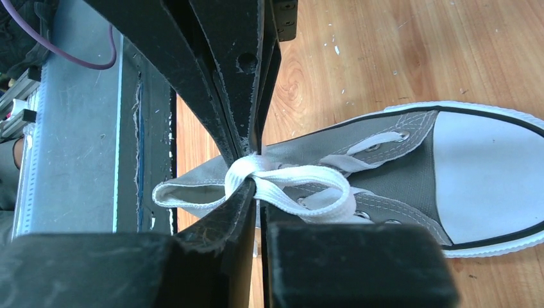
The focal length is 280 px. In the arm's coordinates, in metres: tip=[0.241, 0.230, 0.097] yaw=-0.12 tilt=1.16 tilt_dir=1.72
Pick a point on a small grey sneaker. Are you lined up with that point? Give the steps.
Small grey sneaker: pixel (431, 165)
Spot straight below the gripper: (319, 194)
Gap right in the image ~ 0.082 m
Gap up in the image ~ 0.009 m
Image right, in the arm's axes = (cos(yaw), sin(yaw)) = (cos(-0.12), sin(-0.12)) = (0.993, -0.120)
Image up, in the arm's axes = (-sin(yaw), cos(yaw)) = (0.120, 0.993)
Move = gap right * image right + gap up * image up = 0.082 * (0.993, -0.120) + 0.009 * (0.120, 0.993) = (0.083, -0.001) m
Goal = tip + move = (0.241, 0.230) + (0.083, -0.001) = (0.324, 0.229) m
Distance to move = sqrt(0.083**2 + (-0.001)**2) = 0.083 m
Lined up (within 0.02 m)? 0.083 >= 0.02, so no
